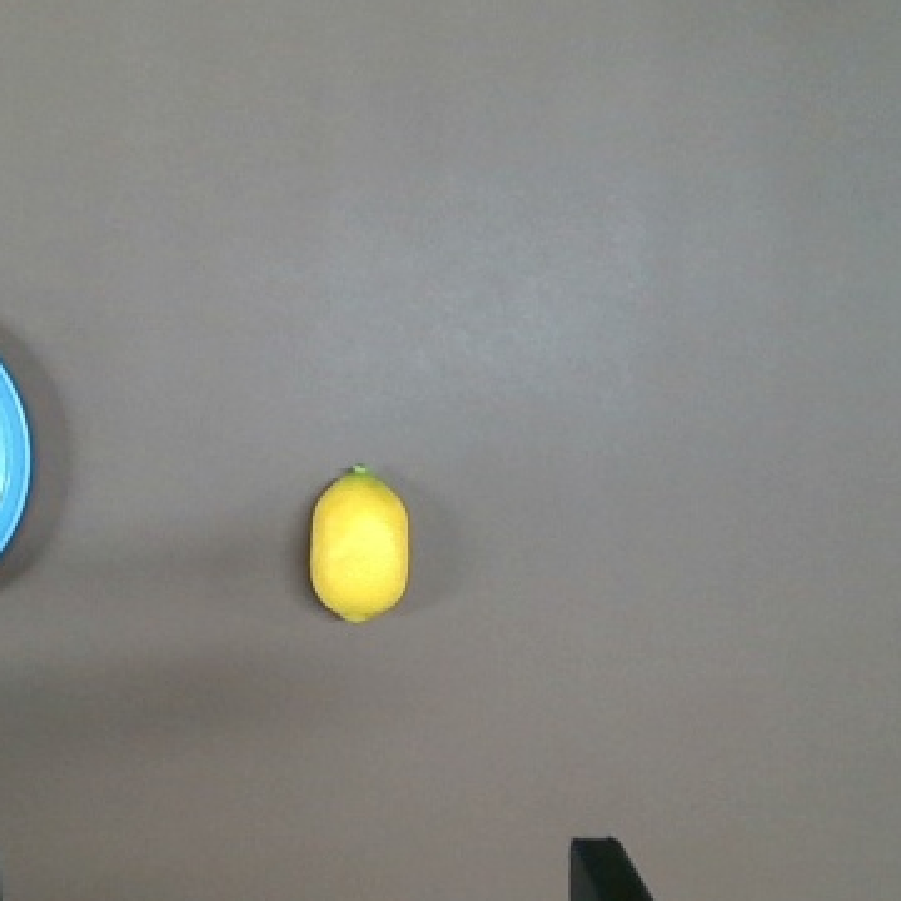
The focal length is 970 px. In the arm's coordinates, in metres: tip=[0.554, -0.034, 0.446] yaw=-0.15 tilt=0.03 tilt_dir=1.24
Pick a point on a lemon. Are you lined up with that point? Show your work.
Lemon: pixel (359, 516)
Spot straight below the gripper: (322, 546)
Gap right in the picture ≈ 0.022 m
Gap up in the picture ≈ 0.017 m
Picture right, in the arm's axes = (cos(yaw), sin(yaw)) = (cos(-0.15), sin(-0.15)) = (0.989, -0.149)
Picture up, in the arm's axes = (-sin(yaw), cos(yaw)) = (0.149, 0.989)
Move = gap right × picture right + gap up × picture up = 0.022 × (0.989, -0.149) + 0.017 × (0.149, 0.989) = (0.024, 0.014) m
Goal = tip + move = (0.554, -0.034) + (0.024, 0.014) = (0.578, -0.020) m
Distance to move = √(0.024² + 0.014²) = 0.028 m
Lined up (within 0.02 m)? 0.028 ≥ 0.02, so no
